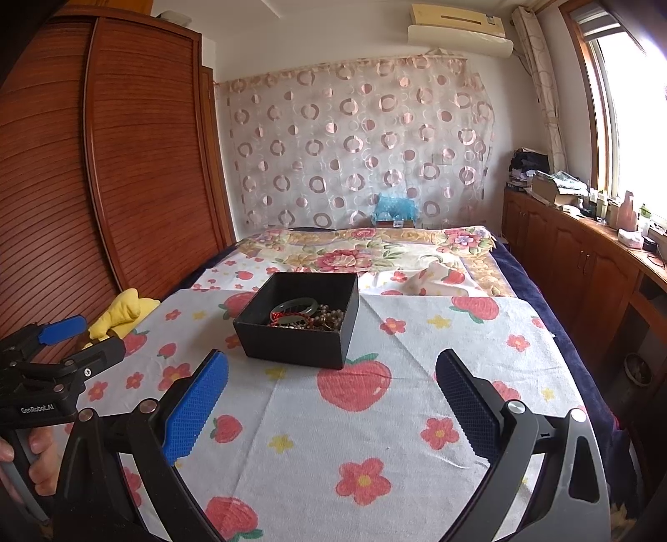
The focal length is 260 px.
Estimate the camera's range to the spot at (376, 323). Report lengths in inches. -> approx. 13.5 inches
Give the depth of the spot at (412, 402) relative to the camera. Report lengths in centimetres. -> approx. 22.5 centimetres
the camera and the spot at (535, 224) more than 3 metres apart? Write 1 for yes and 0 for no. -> 0
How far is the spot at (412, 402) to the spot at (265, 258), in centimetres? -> approx. 111.4 centimetres
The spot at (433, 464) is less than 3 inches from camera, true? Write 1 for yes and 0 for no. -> 0
